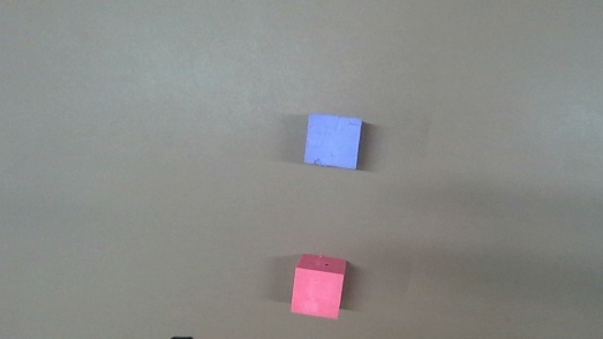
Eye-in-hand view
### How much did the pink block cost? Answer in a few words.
Can't tell from the photo.

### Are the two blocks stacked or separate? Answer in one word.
Separate

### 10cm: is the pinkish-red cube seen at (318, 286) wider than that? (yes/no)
no

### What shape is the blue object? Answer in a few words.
A cube

